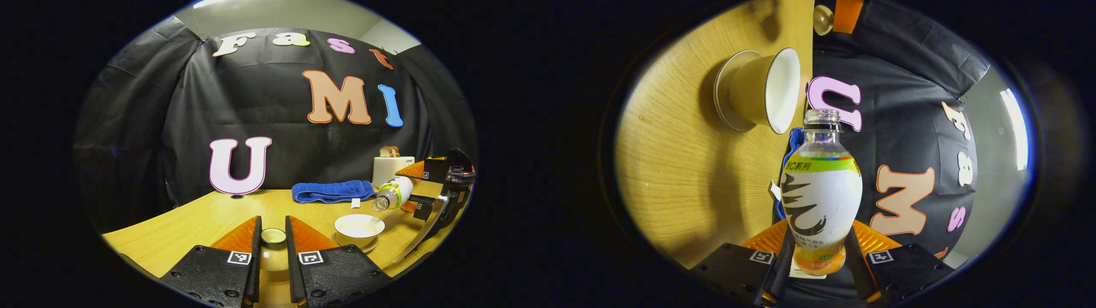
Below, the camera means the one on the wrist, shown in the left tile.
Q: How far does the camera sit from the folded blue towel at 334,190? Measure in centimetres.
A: 47.5
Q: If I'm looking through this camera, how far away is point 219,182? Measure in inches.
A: 22.5
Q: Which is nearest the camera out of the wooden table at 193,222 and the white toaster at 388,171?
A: wooden table
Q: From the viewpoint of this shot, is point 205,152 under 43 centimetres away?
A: no
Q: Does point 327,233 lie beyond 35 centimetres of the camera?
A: no
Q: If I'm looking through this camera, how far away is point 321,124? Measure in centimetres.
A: 59.9
